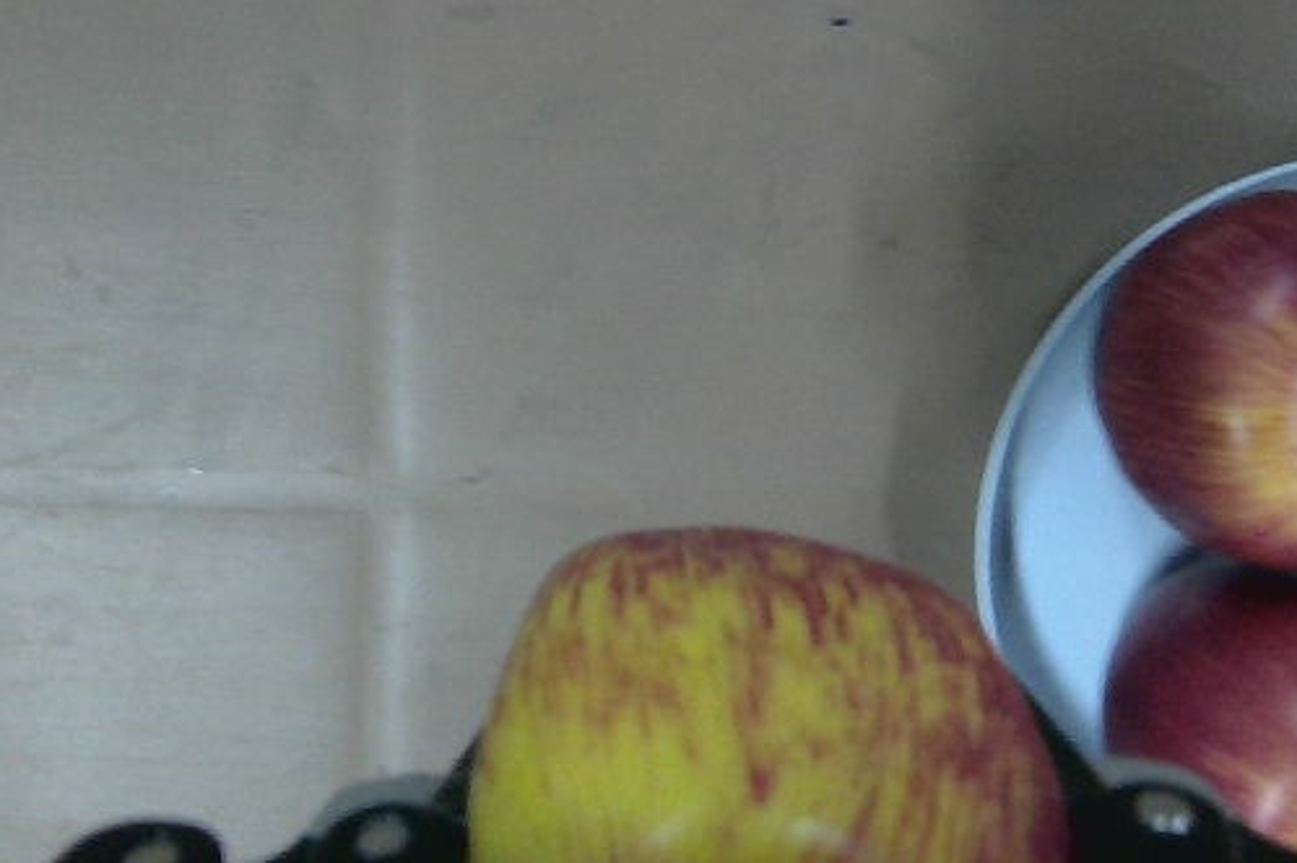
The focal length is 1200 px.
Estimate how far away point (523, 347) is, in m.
0.294
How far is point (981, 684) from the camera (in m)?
0.117
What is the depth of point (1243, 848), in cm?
10.5
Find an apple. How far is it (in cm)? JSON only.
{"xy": [749, 708], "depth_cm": 11.0}
